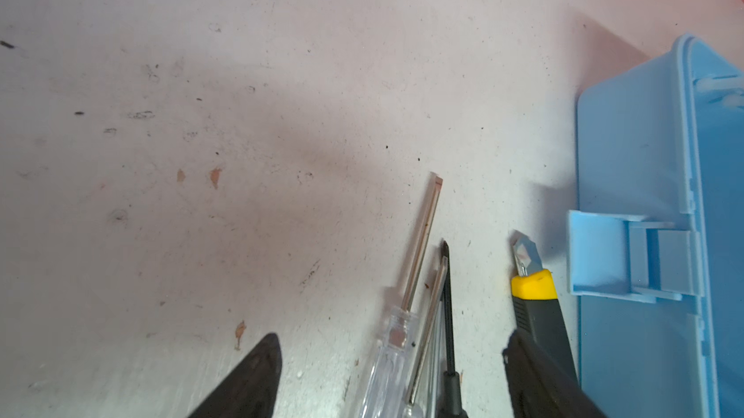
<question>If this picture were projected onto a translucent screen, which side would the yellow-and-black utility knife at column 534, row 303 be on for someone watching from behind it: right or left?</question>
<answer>left</answer>
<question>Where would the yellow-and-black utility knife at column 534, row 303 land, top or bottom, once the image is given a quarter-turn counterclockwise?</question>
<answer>top</answer>
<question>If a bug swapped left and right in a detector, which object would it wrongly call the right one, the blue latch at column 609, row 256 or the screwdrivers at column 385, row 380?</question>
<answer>the screwdrivers</answer>
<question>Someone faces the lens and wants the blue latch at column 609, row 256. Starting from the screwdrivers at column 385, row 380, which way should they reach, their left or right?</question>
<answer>left</answer>
